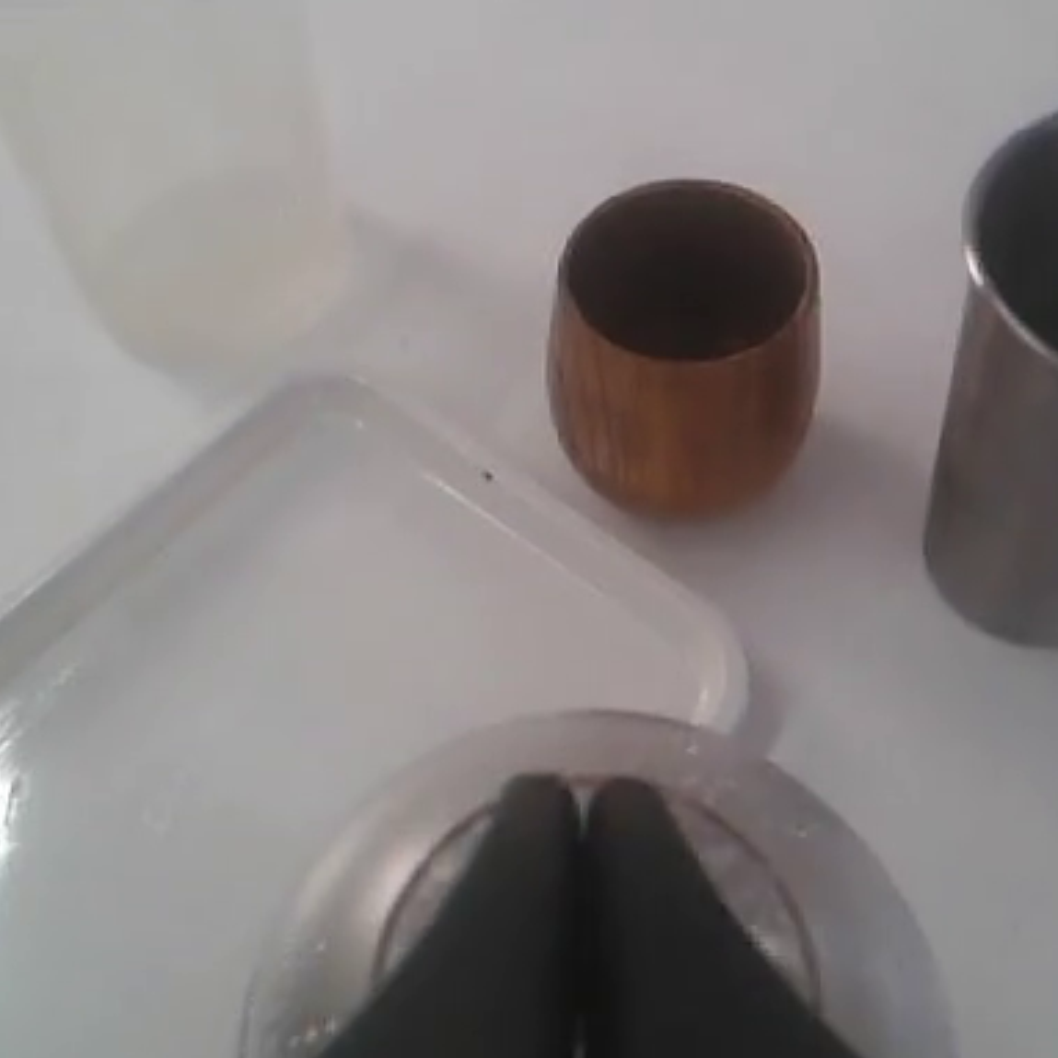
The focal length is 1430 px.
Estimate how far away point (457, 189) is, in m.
0.49
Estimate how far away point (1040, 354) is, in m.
0.29
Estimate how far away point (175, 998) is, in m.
0.33
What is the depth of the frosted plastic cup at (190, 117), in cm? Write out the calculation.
True span ~ 8.5 cm
Opposite edges: (37, 194), (311, 57)
Apparent span = sqrt((311 - 37)**2 + (194 - 57)**2) = 306 px
Distance = focal length * true span / apparent span = 1430 * 8.5 / 306 = 39.7 cm
